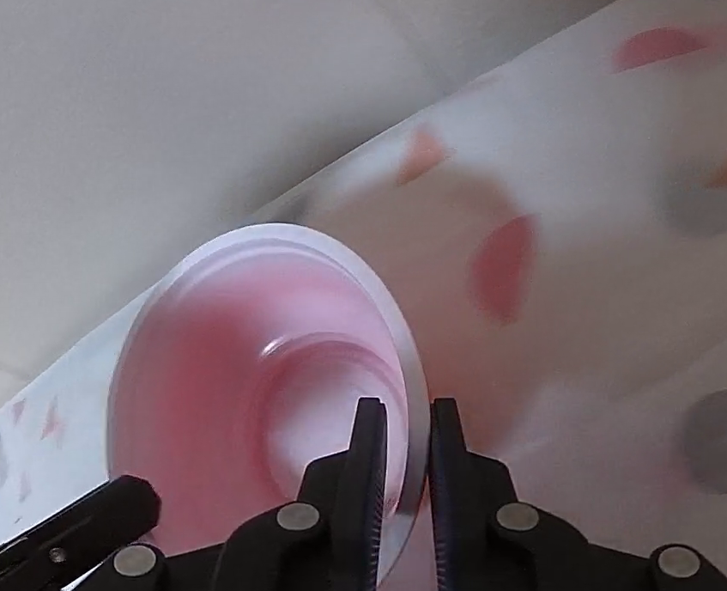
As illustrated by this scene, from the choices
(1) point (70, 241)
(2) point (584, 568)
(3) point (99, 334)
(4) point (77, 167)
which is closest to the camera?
(2) point (584, 568)

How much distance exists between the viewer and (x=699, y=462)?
0.10m

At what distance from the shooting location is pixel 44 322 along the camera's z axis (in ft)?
1.05

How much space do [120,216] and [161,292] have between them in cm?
13.7

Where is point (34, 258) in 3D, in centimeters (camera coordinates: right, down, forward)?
(-20.2, -2.0, 27.6)

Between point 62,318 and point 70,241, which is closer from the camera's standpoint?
point 70,241

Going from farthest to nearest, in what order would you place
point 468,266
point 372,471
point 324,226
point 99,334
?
point 99,334 → point 324,226 → point 468,266 → point 372,471

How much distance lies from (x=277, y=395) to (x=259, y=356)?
0.59 inches

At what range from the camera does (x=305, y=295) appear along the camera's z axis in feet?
0.53

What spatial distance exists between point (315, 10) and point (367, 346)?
148 mm

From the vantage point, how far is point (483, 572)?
2.71 inches

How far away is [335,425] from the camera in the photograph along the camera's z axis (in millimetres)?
166

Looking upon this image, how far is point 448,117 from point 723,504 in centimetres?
16.4

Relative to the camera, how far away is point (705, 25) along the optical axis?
140 mm

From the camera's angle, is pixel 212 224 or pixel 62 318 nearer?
pixel 212 224

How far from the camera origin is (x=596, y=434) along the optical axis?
0.12 m

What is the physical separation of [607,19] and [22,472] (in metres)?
0.43

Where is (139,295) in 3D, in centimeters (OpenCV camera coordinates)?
(-14.0, 0.1, 30.8)

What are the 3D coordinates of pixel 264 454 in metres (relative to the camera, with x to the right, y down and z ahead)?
(-0.035, 0.056, 0.179)

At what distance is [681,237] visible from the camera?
125 mm

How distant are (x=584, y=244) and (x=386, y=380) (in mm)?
72

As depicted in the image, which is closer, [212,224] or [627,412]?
[627,412]

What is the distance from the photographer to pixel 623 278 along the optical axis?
13.2 centimetres
